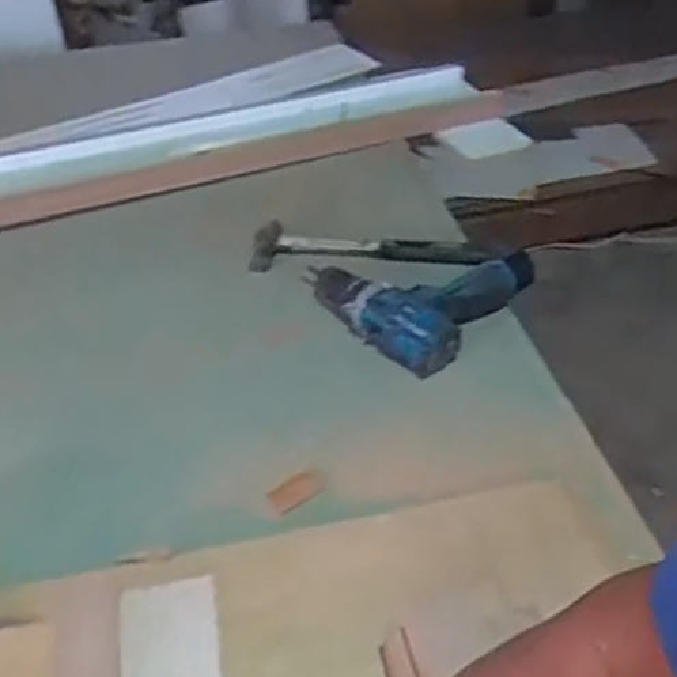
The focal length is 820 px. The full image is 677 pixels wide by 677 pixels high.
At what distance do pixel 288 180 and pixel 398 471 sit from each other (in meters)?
0.60

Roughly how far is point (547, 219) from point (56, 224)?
178.2 cm

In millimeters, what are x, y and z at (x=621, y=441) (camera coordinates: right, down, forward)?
(648, 235, 1871)

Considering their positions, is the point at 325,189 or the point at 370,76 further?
the point at 370,76

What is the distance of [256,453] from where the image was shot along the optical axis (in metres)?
0.76

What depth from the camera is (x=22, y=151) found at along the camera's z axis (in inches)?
51.80

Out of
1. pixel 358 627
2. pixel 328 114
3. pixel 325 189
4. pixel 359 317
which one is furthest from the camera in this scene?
pixel 328 114

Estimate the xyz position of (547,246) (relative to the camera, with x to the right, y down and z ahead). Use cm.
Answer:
(65.9, -29.0, 258.5)

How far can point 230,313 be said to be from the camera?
3.327 feet

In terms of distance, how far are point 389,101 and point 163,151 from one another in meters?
0.38

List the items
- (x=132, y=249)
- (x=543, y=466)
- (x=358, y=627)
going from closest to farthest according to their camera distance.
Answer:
1. (x=358, y=627)
2. (x=543, y=466)
3. (x=132, y=249)

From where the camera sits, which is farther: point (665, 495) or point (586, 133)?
point (586, 133)

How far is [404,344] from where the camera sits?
2.790 ft

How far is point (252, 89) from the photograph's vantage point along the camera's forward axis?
1.53 metres

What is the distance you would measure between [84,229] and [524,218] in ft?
5.67

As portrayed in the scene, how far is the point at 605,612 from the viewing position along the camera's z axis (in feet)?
1.17

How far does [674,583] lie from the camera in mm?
320

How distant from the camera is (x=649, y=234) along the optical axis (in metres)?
2.59

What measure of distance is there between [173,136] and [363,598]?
0.95 metres

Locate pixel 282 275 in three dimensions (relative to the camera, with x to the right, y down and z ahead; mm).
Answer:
(-70, -78, 1013)

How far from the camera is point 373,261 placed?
1030mm

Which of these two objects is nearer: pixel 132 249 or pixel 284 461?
pixel 284 461

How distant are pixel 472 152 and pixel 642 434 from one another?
0.89m
